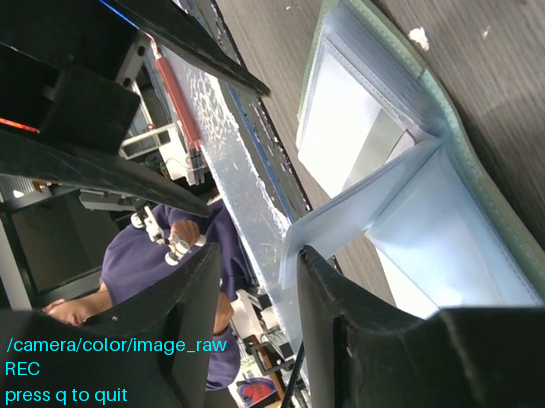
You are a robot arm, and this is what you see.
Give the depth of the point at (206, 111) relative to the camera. 0.594 m
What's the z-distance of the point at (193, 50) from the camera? 0.166 m
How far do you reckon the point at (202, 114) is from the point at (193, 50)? 0.493 m
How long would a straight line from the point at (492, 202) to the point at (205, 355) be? 0.100 m
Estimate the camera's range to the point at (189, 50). 0.166 m
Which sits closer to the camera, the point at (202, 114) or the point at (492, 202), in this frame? the point at (492, 202)
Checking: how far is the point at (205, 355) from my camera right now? 0.112 m
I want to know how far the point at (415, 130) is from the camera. 0.128 m
